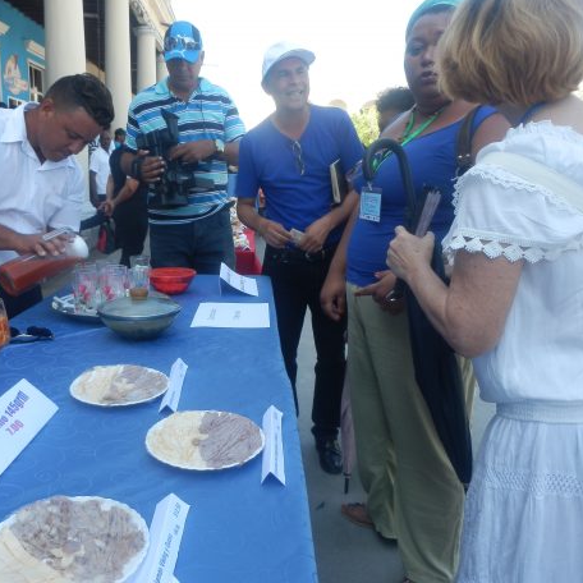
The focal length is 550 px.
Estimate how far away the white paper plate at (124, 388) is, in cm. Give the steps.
Endpoints: (70, 385), (167, 385)
Physical size ~ 24.1 cm
Apparent size = 167 - 70 = 97 px
Distance = focal length * physical size / apparent size = 550 * 24.1 / 97 = 136.6 cm
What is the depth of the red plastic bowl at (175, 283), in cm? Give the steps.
Endpoints: (149, 274), (195, 274)
Physical size ~ 19.6 cm
Apparent size = 195 - 149 = 46 px
Distance = focal length * physical size / apparent size = 550 * 19.6 / 46 = 234.3 cm
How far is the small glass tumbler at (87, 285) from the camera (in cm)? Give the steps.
Endpoints: (84, 263), (87, 313)
Physical size ~ 18.3 cm
Apparent size = sqrt((87 - 84)**2 + (313 - 263)**2) = 50 px
Distance = focal length * physical size / apparent size = 550 * 18.3 / 50 = 201.3 cm
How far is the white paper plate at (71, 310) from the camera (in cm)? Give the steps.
Endpoints: (52, 298), (100, 319)
Physical size ~ 18.6 cm
Apparent size = sqrt((100 - 52)**2 + (319 - 298)**2) = 52 px
Distance = focal length * physical size / apparent size = 550 * 18.6 / 52 = 196.7 cm
